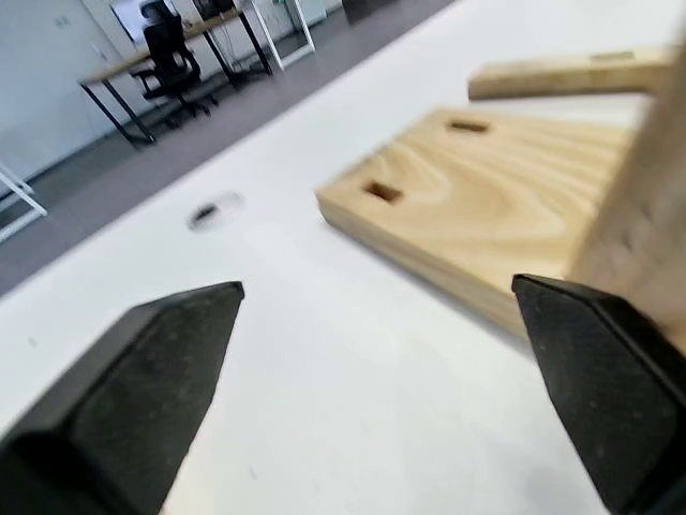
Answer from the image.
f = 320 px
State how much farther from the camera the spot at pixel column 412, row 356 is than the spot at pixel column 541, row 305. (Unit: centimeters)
7.3 cm
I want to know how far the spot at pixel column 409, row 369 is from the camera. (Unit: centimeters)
15.2 cm
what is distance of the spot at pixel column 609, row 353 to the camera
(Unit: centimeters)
6.1 cm
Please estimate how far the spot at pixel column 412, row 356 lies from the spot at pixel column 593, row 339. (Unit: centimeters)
9.7 cm
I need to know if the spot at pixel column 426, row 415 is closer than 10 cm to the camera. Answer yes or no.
no
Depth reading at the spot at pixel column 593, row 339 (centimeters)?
6.5 cm
